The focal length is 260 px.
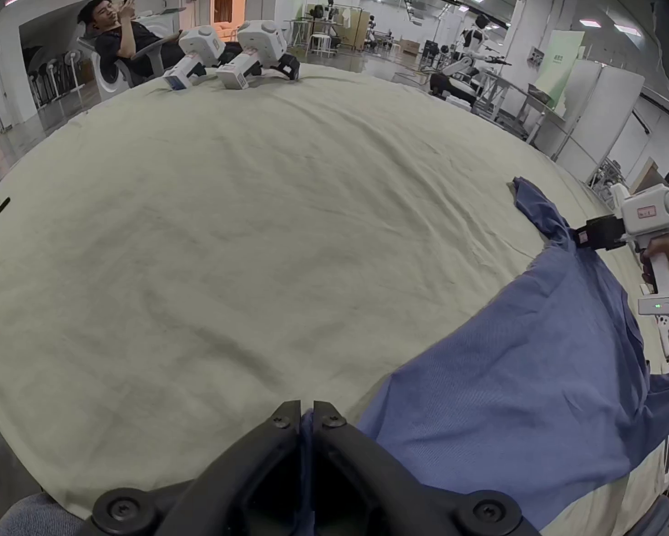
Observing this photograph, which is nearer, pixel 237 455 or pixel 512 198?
pixel 237 455

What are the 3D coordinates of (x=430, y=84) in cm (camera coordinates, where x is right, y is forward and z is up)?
(146.9, 308.4, 272.8)

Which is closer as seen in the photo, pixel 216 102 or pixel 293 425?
pixel 293 425

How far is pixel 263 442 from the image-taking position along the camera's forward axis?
69 millimetres

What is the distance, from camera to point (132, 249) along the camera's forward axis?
169 millimetres

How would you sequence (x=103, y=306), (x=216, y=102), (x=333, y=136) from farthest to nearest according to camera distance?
1. (x=216, y=102)
2. (x=333, y=136)
3. (x=103, y=306)

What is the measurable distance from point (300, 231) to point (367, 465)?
7.00 inches

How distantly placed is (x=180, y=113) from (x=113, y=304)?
396mm

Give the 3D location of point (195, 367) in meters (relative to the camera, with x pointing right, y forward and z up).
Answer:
(-0.081, 0.128, -0.057)

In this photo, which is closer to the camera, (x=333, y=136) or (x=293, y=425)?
(x=293, y=425)

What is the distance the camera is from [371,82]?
2.217 ft

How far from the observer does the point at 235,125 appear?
33.1cm

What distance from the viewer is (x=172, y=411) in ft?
0.358

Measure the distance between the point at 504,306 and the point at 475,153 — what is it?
0.389 meters

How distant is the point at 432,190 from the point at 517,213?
0.162 meters

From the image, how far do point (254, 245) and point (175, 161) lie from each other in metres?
0.179

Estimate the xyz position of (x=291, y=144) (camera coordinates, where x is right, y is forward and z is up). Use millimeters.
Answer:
(-51, 307, 159)

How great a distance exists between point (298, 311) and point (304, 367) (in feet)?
0.125

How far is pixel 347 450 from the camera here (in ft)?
0.220

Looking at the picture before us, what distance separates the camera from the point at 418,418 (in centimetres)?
13.0

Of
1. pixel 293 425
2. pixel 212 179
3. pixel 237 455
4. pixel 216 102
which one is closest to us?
pixel 237 455

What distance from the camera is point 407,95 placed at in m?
0.652

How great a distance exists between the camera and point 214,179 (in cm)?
23.9
